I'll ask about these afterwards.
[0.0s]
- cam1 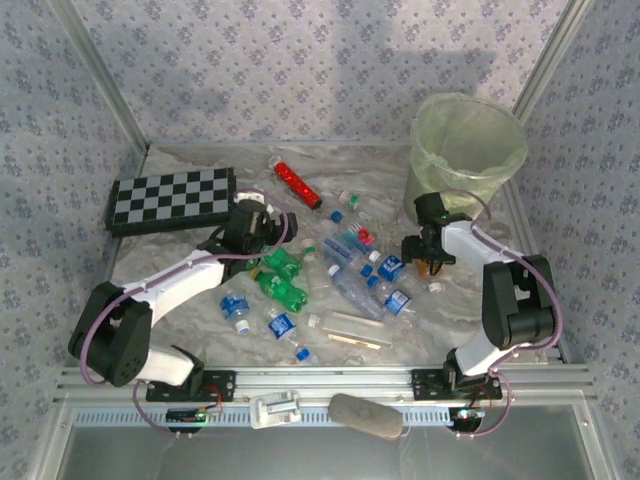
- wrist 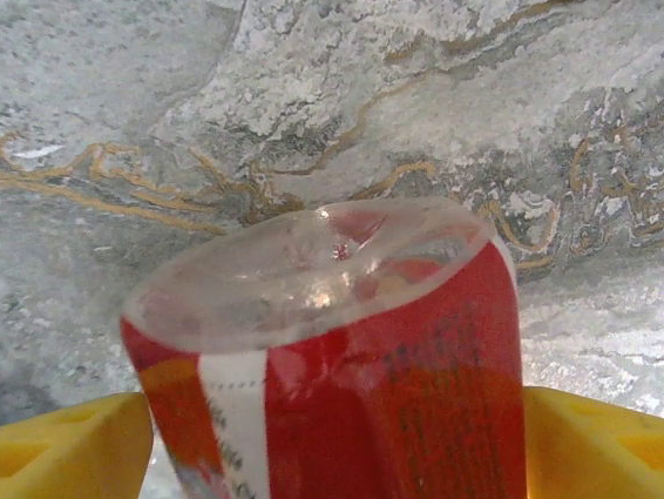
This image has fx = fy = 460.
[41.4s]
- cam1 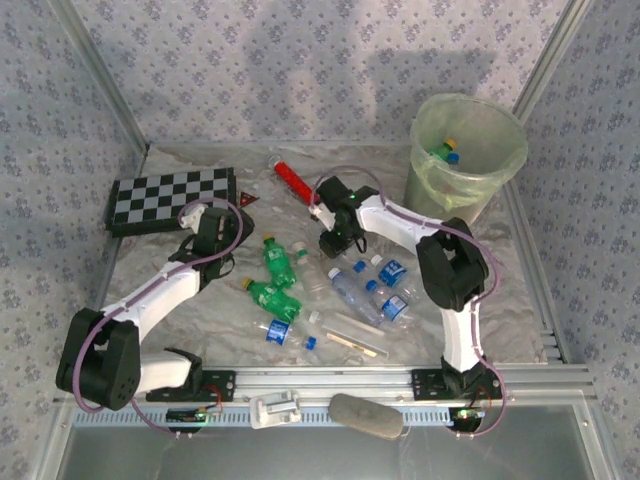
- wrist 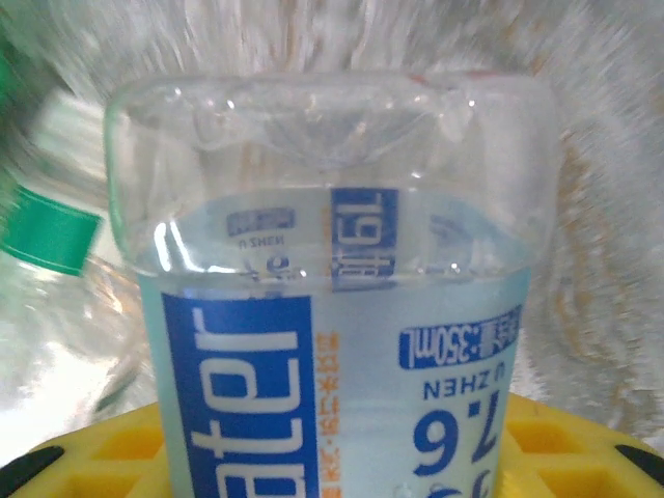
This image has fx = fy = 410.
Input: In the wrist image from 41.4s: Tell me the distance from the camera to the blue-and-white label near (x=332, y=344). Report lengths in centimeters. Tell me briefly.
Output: About 4.9cm.
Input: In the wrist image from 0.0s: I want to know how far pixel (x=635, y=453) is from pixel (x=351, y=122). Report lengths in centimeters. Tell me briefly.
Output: Around 8.4cm.
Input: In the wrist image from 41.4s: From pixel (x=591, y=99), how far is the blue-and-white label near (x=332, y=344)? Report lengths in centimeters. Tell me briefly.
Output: roughly 14.8cm
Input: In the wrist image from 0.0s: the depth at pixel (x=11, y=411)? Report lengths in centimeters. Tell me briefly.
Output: 11.5cm, roughly.
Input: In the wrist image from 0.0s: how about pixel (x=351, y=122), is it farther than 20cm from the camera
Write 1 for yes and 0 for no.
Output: 0
